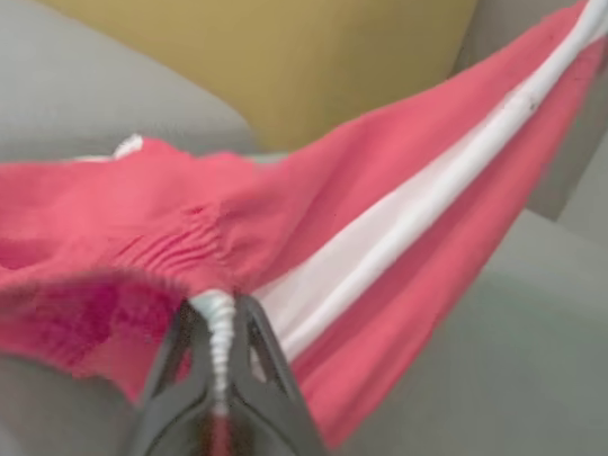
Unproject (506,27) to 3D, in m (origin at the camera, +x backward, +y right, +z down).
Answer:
(-0.895, 0.296, -0.297)

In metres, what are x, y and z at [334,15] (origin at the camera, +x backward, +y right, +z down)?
(-0.734, 0.036, -0.270)

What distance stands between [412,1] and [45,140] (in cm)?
50.5

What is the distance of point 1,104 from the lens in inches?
20.31

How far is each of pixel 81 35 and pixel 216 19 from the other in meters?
0.218

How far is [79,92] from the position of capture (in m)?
0.598

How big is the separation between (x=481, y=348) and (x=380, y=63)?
0.553 m

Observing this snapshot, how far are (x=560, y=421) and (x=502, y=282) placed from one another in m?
0.135

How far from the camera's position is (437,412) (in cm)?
24.7

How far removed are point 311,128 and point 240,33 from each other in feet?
0.608

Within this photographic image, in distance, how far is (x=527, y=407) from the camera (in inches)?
10.92

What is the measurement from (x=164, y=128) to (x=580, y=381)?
484 millimetres

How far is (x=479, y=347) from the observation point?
309 mm

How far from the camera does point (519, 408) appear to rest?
0.273m

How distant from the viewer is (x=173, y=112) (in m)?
0.665

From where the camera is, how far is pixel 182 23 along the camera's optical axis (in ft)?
2.952

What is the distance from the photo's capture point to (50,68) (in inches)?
24.56

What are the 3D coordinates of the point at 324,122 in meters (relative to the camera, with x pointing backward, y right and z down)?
(-0.780, 0.025, -0.144)
